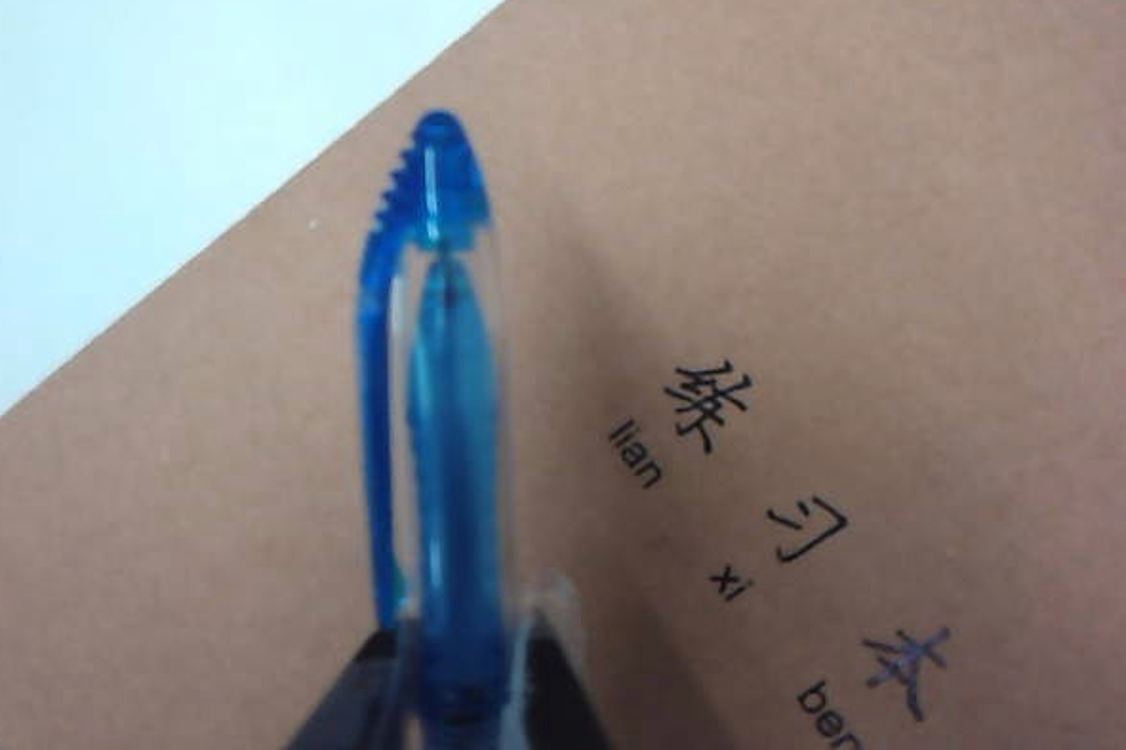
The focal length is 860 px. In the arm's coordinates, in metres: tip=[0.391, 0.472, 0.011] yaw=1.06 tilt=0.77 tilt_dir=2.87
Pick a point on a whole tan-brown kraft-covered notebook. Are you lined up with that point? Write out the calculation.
Whole tan-brown kraft-covered notebook: at (797, 122)
Where the gripper would land if lowered vertically: (462, 620)
Gap right in the picture ≈ 0.042 m
Gap up in the picture ≈ 0.070 m
Picture right, in the arm's axes = (cos(yaw), sin(yaw)) = (cos(1.06), sin(1.06)) = (0.489, 0.872)
Picture up, in the arm's axes = (-sin(yaw), cos(yaw)) = (-0.872, 0.489)
Move = gap right × picture right + gap up × picture up = 0.042 × (0.489, 0.872) + 0.070 × (-0.872, 0.489) = (-0.041, 0.071) m
New position = tip + move = (0.391, 0.472) + (-0.041, 0.071) = (0.350, 0.543) m
Distance to move = √((-0.041)² + 0.071²) = 0.082 m
Lined up (within 0.02 m)? 0.082 ≥ 0.02, so no
